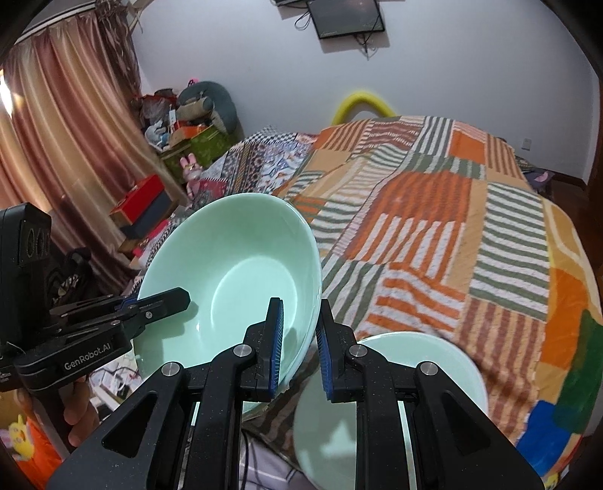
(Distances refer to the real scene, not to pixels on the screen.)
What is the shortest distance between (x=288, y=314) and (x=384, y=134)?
0.698 meters

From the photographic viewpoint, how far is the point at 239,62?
1.190 meters

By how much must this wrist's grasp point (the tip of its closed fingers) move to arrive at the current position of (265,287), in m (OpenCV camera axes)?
(-0.021, -0.011, 0.027)

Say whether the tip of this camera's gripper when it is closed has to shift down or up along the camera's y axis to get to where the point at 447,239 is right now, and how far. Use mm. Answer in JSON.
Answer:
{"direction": "up", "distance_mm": 51}

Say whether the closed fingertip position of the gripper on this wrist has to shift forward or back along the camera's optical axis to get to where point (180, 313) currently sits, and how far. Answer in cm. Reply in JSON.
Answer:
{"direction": "forward", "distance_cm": 3.3}

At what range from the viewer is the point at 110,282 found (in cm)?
127.7

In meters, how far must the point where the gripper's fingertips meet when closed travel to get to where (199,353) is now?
0.084

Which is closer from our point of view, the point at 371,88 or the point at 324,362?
the point at 324,362

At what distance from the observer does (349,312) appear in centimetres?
27.8

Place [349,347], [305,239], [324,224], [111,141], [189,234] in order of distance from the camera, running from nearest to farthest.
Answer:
[349,347], [305,239], [189,234], [324,224], [111,141]

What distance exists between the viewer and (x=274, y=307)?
0.351ft

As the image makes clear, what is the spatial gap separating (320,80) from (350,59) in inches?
9.89

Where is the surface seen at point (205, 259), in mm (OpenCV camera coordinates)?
(-72, 8, 177)

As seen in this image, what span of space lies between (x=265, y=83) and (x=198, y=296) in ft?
5.351

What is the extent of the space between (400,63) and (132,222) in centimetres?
166.0

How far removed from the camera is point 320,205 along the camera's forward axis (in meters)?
0.450

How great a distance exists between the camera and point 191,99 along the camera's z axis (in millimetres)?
1351

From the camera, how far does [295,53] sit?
1.078m

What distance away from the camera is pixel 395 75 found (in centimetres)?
101.7

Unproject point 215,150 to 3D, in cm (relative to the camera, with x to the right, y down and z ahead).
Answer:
(-55.8, -69.9, 146.0)

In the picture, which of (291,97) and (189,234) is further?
(291,97)

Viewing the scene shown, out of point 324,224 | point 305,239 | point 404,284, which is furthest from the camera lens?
point 324,224

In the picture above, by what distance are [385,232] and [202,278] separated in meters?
0.283

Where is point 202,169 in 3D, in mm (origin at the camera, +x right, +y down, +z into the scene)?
(-427, -371, 968)

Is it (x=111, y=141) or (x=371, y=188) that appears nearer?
(x=371, y=188)

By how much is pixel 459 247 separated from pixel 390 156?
0.359 metres

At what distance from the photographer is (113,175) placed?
1197mm
